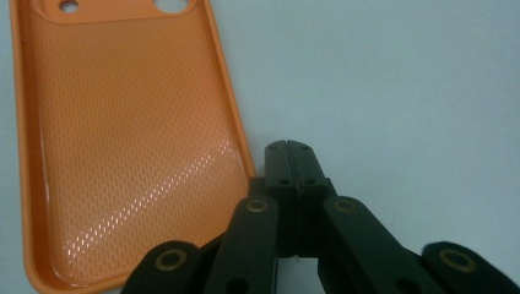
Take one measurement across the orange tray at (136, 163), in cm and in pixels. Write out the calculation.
Physical span ≈ 7.2 cm
Edge pixels: (19, 148), (243, 135)
Apparent span = √((243 - 19)² + (148 - 135)²) = 224 px
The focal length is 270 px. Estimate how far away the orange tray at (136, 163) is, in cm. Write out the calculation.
Distance = focal length × physical span / apparent span = 270 × 7.2 / 224 = 8.7 cm
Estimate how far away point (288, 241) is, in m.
0.074
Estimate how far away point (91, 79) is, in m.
0.094
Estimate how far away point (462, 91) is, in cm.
14.9
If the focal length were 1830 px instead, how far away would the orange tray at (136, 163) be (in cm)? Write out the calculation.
Distance = focal length × physical span / apparent span = 1830 × 7.2 / 224 = 58.8 cm
